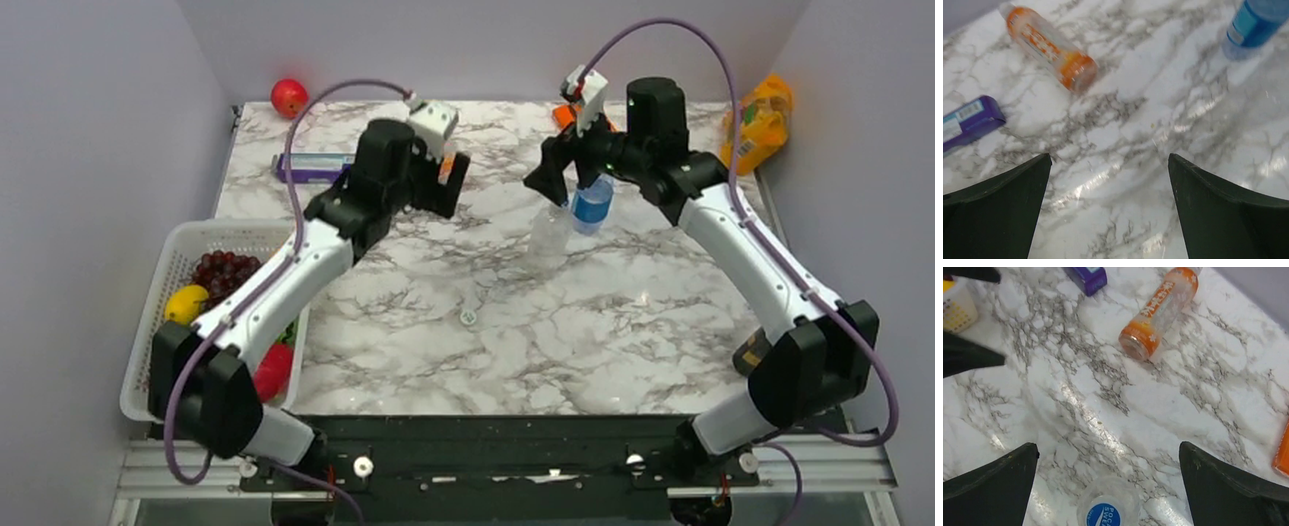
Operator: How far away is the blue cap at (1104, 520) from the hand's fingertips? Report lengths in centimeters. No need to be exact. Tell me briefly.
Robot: The Euclidean distance from the gripper fingertips to the blue cap at (1104, 520) is 6 cm.
